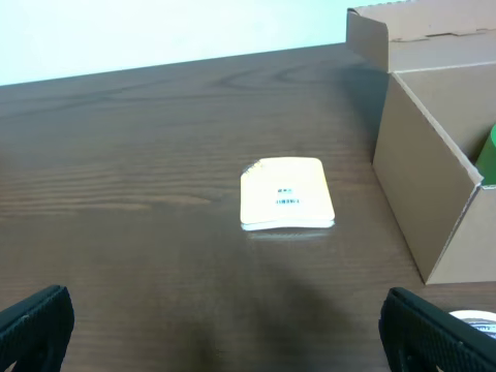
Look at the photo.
If the right half of the photo were blacked out, could you still see the part of the box at 461,50?
1) no
2) yes
Answer:
1
After spinning the image half a turn, is the box at 461,50 on the left-hand side?
1) yes
2) no
Answer:
1
